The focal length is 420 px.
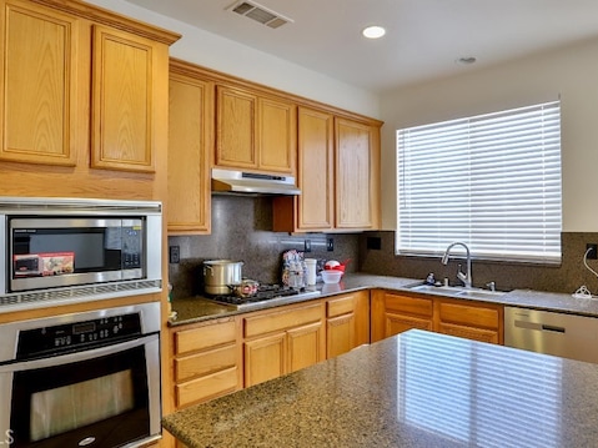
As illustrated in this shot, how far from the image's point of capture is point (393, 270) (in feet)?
13.6

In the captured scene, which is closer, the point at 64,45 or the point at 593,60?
the point at 64,45

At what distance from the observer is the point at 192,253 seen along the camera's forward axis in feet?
10.1

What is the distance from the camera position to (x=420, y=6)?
254 cm

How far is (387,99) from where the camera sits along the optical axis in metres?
4.23

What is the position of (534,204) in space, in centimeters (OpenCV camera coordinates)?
(185, -16, 325)

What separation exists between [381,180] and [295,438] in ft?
11.5

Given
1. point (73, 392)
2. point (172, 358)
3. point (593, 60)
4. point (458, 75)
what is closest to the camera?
point (73, 392)

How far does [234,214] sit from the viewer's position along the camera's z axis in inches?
131

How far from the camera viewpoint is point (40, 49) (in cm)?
195

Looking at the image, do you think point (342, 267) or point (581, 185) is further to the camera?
point (342, 267)

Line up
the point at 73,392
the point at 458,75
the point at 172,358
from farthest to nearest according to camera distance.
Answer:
the point at 458,75 > the point at 172,358 > the point at 73,392

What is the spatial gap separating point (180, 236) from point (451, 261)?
2.31 meters

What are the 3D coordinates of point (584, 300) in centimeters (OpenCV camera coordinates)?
(194, 52, 280)

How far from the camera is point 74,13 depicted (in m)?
2.04

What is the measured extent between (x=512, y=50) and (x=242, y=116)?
6.86ft

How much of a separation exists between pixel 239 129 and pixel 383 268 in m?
2.08

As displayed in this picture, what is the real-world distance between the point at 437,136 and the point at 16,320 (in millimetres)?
3396

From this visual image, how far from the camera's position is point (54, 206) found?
1.93 meters

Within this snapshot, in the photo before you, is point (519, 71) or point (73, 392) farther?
point (519, 71)

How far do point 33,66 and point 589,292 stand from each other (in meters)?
3.61

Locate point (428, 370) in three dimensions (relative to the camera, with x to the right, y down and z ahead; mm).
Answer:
(447, 501, 1440)

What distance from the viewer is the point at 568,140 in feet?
10.1
